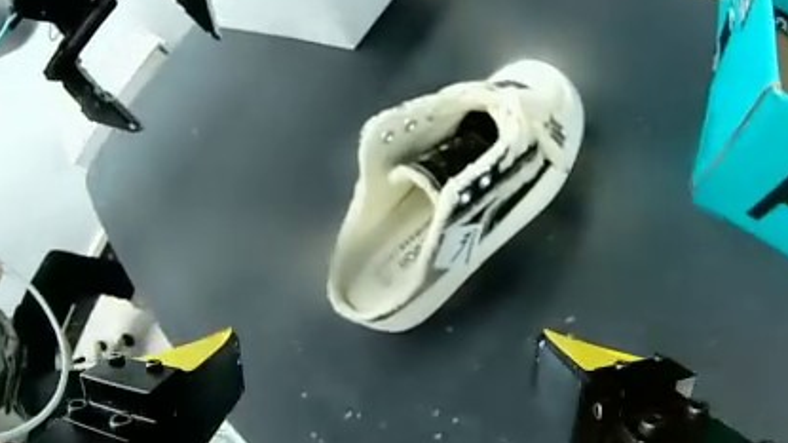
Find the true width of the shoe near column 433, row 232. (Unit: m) My estimate is 0.128 meters.
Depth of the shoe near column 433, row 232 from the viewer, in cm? Its depth is about 24.0 centimeters.
